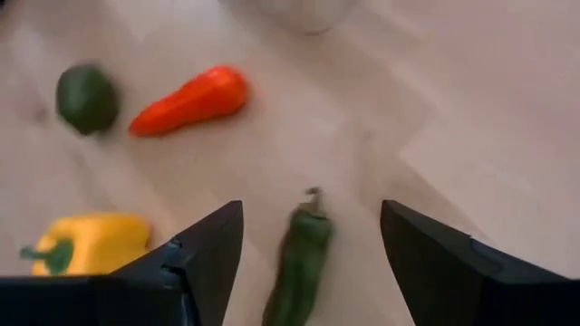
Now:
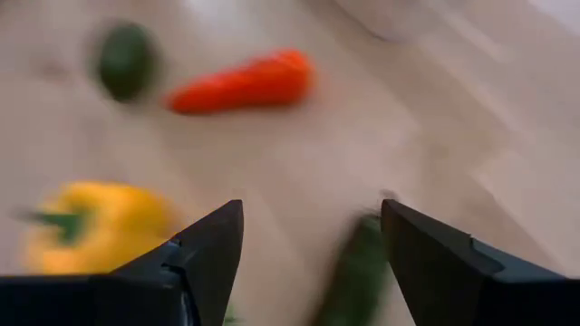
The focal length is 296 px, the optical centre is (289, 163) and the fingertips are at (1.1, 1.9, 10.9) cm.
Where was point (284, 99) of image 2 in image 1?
[225, 110]
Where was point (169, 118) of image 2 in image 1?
[133, 143]
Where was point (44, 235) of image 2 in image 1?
[40, 267]
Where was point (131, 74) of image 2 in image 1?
[91, 110]
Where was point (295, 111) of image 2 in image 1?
[238, 120]
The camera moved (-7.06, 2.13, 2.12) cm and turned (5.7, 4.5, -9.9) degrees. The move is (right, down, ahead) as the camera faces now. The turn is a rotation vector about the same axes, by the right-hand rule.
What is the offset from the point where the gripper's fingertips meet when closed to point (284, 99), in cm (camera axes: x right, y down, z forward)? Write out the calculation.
Match in image 1: (225, 110)
Lens distortion: small
Without the rotation = (225, 110) rotated by (-5.7, -4.5, 9.9) degrees = (209, 127)
Shift in x = 209 - 284 = -75 px
Pixels from centre = 209 - 289 = -80 px
Depth = (focal length · move right - pixels from centre · move ahead) / shift = (296 · (-7.06) - (-80) · 2.12) / (-75) = (-2089.76 - (-169.6)) / (-75) = -1920.16 / (-75) = 25.6 cm
Right of the camera = (x - centre x) · depth / focal length = (284 - 289) · 25.6 / 296 = -0.4 cm
Down from the camera = (y - centre y) · depth / focal length = (99 - 163) · 25.6 / 296 = -5.5 cm
From the fingertips = (right, down, depth) - fingertips = (-0.4, -5.5, 25.6) - (1.1, 1.9, 10.9) = (-1.5, -7.4, 14.7) cm
Between the fingers? no
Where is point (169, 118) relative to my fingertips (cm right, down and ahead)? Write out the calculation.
Match in image 1: (133, 143)
Lens distortion: small
Without the rotation = (133, 143) rotated by (-5.7, -4.5, 9.9) degrees = (107, 142)
Shift in x = 107 - 169 = -62 px
Pixels from centre = 107 - 289 = -182 px
Depth = (focal length · move right - pixels from centre · move ahead) / shift = (296 · (-7.06) - (-182) · 2.12) / (-62) = (-2089.76 - (-385.84)) / (-62) = -1703.92 / (-62) = 27.5 cm
Right of the camera ≈ -11.3 cm
Down from the camera ≈ -4.3 cm
From the fingertips = (right, down, depth) - fingertips = (-11.3, -4.3, 27.5) - (1.1, 1.9, 10.9) = (-12.4, -6.2, 16.6) cm
Between the fingers? no
